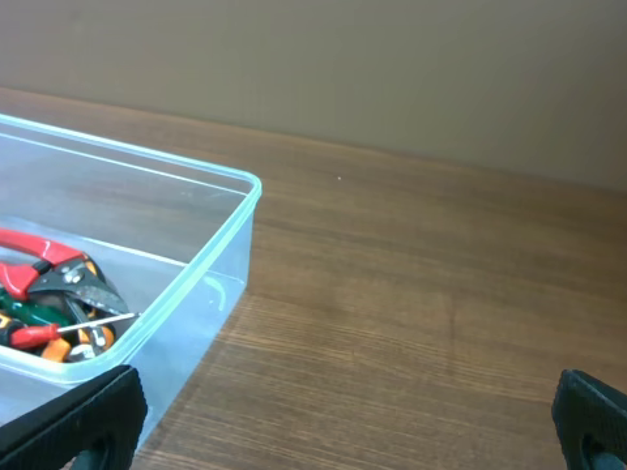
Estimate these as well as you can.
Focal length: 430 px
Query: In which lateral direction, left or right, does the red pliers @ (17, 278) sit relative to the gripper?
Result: Left, judging by the image.
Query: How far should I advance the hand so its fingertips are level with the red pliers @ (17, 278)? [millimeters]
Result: Approximately 172 mm.
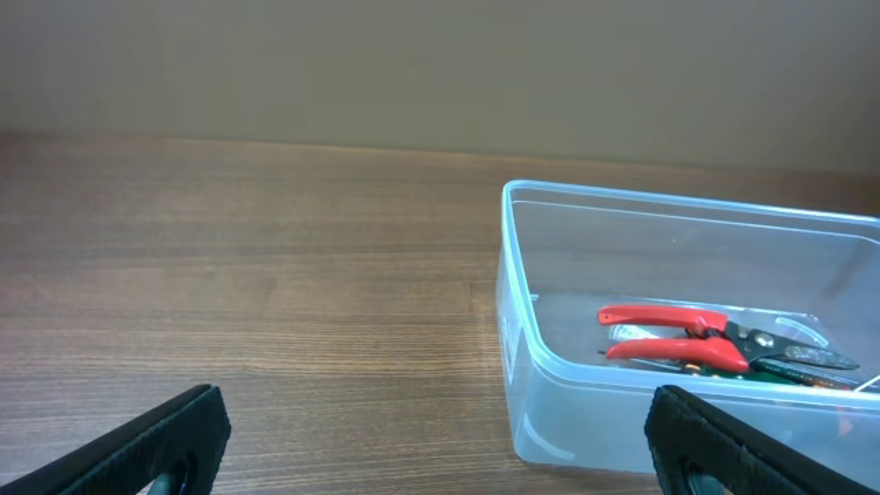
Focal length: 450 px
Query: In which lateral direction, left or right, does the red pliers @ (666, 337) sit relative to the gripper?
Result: Right, judging by the image.
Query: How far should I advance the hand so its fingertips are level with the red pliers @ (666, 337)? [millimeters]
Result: Approximately 208 mm.
